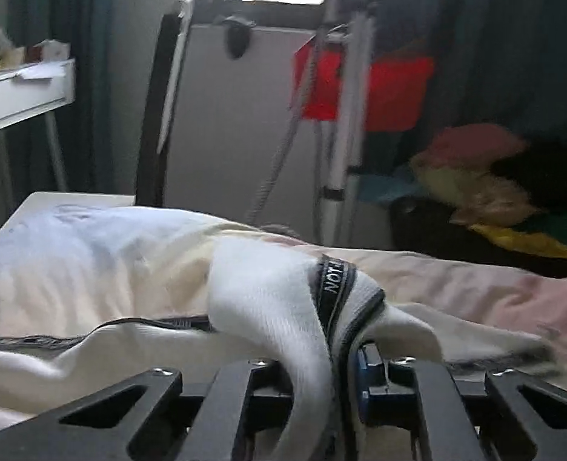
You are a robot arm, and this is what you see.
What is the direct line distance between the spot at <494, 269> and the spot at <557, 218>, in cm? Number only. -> 62.8
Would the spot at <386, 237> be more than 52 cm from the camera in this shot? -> Yes.
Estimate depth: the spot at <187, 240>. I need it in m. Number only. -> 0.456
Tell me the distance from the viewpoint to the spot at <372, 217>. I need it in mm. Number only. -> 1242
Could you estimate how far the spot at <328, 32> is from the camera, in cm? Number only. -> 94.0
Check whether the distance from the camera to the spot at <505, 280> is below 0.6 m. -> Yes.
